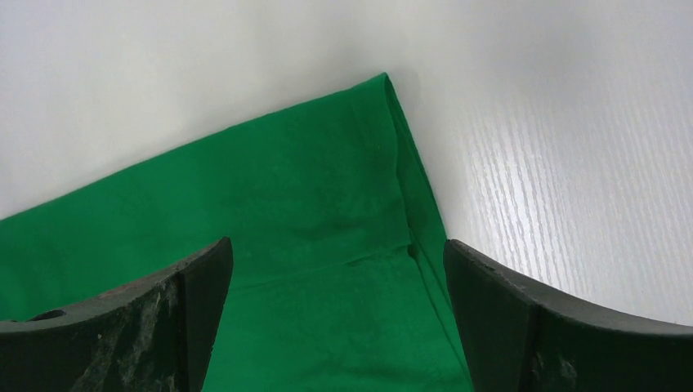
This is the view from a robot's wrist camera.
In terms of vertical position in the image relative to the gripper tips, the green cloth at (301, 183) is further up.
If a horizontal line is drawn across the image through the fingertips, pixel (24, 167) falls above it.
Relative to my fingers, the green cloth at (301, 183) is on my left.
